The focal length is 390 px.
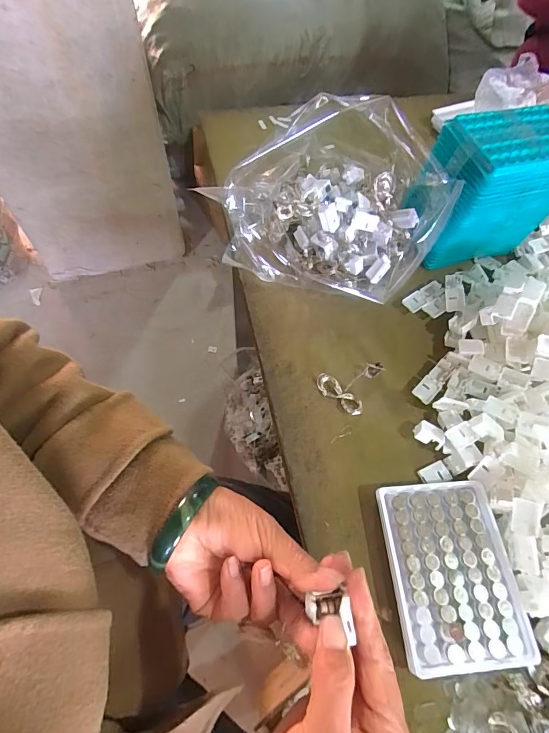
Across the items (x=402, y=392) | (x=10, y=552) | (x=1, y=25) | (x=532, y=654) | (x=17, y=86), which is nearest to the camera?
(x=10, y=552)

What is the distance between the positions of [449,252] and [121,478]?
413mm

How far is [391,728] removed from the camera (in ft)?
0.669

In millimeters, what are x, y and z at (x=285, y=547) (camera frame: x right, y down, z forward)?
(7, 116, 253)

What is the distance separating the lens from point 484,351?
15.38 inches

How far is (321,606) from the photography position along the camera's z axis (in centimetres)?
23.8

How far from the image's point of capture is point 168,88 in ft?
3.521

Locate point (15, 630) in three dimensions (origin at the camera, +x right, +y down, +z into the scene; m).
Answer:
(-0.115, 0.117, 0.175)

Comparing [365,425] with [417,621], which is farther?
[365,425]

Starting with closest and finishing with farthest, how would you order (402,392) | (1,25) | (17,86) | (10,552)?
(10,552), (402,392), (1,25), (17,86)

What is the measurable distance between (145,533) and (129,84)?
937 mm

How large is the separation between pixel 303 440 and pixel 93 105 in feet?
2.909

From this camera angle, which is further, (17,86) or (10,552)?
(17,86)

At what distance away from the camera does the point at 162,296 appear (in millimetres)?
1265

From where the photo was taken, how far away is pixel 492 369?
1.266ft

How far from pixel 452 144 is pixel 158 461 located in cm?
40.1

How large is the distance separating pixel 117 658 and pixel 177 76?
128.7 cm

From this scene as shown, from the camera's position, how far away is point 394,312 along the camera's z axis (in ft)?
1.451

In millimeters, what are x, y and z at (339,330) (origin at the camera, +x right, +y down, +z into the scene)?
(71, -39, 423)

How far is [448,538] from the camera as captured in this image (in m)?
0.315

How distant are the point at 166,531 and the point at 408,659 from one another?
201 mm

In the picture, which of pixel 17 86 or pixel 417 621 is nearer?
pixel 417 621

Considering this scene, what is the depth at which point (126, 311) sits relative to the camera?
48.77 inches
